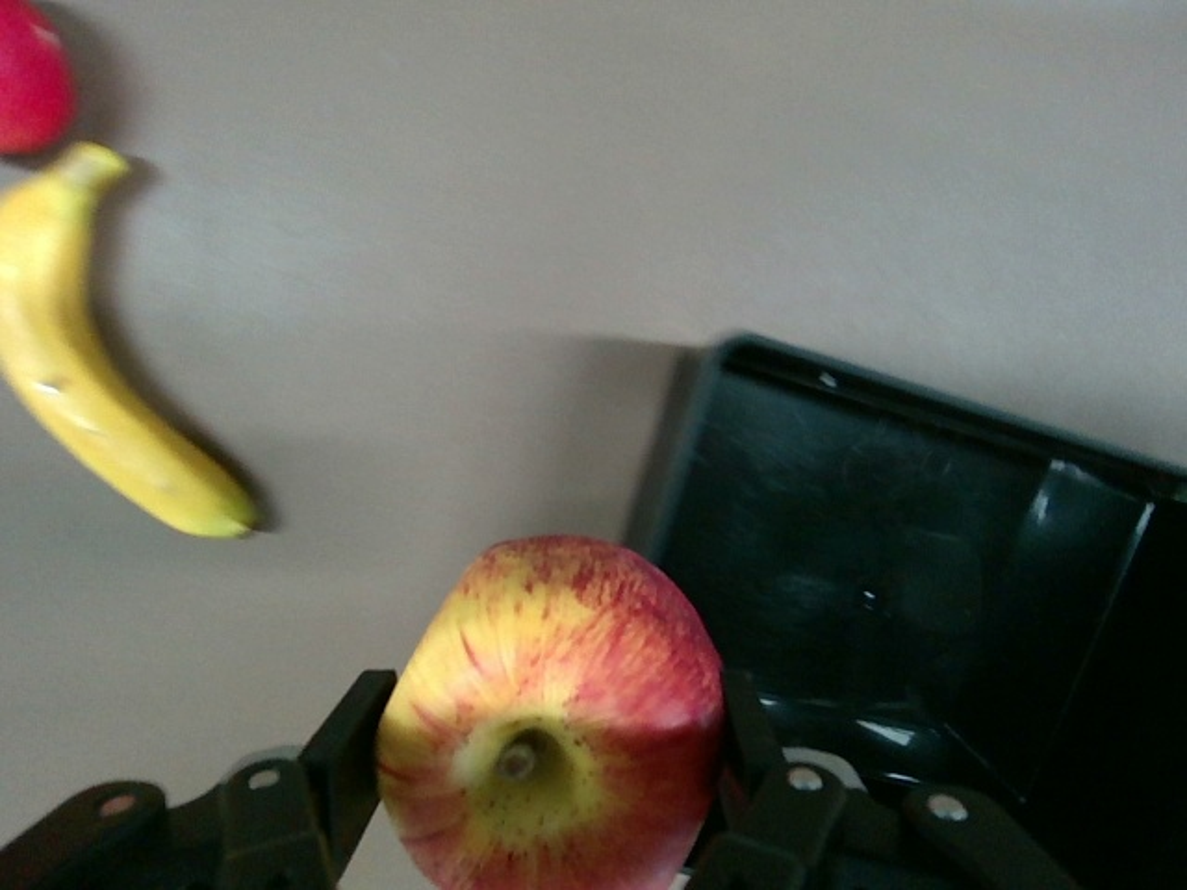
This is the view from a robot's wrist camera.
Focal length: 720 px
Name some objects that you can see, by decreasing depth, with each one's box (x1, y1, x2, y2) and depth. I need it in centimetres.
- black plastic tray: [627, 336, 1187, 886], 41.7 cm
- yellow banana: [0, 143, 258, 538], 32.4 cm

